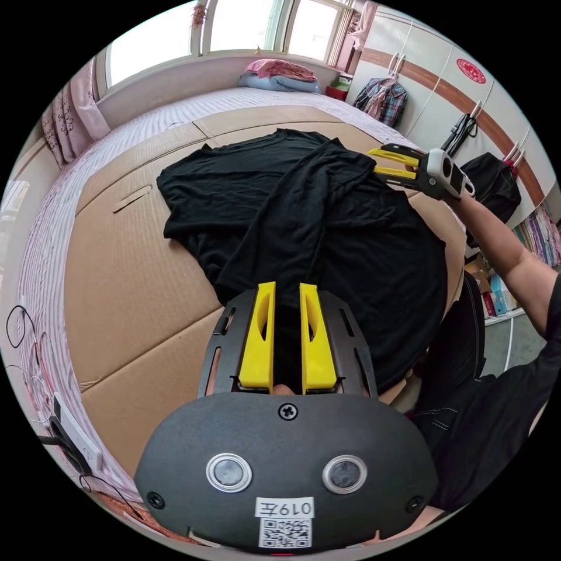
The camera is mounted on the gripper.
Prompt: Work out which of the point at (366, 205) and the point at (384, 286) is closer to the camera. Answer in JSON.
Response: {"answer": "point at (384, 286)"}

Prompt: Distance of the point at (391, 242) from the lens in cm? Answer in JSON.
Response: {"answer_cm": 36.7}

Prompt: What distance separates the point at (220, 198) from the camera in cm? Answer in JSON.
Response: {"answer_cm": 34.7}

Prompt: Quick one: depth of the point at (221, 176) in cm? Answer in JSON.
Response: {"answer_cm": 37.7}

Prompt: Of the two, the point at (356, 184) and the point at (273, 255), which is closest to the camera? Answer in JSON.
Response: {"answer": "point at (273, 255)"}

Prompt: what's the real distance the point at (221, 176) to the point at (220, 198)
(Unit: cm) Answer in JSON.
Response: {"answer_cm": 9.6}

